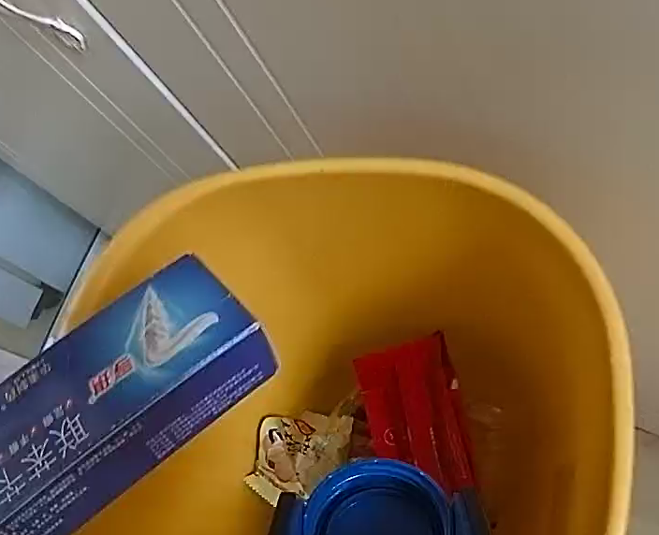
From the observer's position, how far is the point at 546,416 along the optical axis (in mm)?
244

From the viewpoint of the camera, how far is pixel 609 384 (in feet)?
0.476

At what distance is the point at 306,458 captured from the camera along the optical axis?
1.057ft

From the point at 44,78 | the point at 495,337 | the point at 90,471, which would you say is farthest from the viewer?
the point at 44,78

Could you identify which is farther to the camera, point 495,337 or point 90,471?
point 495,337

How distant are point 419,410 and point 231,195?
14.5 centimetres

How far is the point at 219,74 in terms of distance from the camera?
0.254 meters

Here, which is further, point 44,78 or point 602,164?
point 44,78

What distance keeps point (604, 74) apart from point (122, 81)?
0.252m

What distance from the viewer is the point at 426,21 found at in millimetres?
165

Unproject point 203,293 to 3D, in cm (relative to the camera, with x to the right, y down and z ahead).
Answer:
(-3.4, 0.6, 15.2)

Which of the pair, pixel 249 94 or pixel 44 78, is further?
pixel 44 78

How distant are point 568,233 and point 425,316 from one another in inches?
5.37

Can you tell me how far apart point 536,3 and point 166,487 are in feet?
0.872

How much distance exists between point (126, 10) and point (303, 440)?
254 mm

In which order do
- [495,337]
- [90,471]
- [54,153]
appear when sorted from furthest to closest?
[54,153] > [495,337] > [90,471]

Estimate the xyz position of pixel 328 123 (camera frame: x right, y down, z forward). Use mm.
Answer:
(-1, -65, 254)

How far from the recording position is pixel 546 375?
0.782ft

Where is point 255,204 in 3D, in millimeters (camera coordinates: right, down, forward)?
(-31, -26, 236)

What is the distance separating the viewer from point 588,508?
0.154 metres

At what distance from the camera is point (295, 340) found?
336mm

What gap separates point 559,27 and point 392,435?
0.217 m

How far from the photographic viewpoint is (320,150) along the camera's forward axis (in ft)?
0.930
